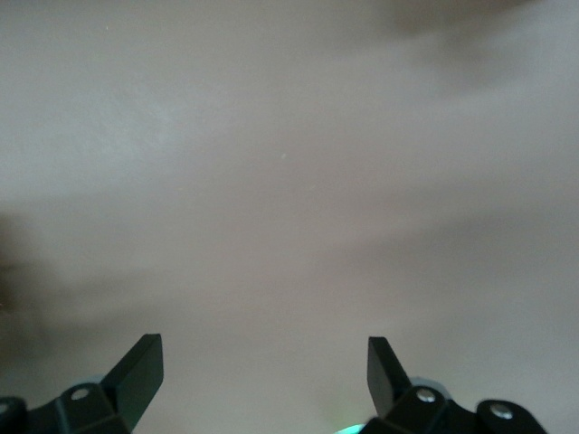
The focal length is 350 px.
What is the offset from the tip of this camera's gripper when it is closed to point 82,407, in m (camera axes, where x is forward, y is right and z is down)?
(-0.064, -0.050, -0.005)

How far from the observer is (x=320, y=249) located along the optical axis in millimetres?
587

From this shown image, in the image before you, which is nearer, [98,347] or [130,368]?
[130,368]

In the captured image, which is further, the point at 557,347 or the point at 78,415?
the point at 557,347

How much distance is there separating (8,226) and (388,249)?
63.0 centimetres

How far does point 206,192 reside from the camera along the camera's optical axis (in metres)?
0.564

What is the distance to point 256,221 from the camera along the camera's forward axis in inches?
22.66

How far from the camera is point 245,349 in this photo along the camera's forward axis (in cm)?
62.5

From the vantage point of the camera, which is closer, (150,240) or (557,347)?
(150,240)

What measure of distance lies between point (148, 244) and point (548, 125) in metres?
0.673

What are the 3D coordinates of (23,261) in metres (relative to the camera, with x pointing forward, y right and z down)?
(0.584, -0.453, 0.073)

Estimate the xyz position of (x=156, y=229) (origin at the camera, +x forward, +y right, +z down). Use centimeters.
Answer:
(57.6, -22.4, 1.8)

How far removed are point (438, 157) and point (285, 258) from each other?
296 mm

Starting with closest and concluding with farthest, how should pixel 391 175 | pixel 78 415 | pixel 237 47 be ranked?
pixel 78 415
pixel 237 47
pixel 391 175

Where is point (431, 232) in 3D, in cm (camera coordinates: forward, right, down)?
(58.3, 23.4, 2.4)

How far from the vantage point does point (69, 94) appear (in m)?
0.530

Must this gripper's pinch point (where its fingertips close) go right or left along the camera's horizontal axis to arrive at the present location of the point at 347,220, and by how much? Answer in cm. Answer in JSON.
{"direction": "right", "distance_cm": 10.3}

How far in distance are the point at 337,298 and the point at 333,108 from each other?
31.6cm

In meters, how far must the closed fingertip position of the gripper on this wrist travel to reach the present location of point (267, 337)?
0.482

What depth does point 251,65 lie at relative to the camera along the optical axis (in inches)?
20.65

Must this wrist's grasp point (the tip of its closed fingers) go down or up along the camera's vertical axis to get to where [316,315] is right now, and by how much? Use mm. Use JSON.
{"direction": "down", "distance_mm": 109}

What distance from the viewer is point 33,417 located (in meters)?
0.104

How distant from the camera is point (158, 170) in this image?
21.88 inches

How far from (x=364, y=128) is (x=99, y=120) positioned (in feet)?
1.347

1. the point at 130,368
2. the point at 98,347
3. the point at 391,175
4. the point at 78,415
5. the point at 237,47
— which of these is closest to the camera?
the point at 78,415

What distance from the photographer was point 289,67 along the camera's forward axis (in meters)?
0.526

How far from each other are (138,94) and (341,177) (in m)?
0.338
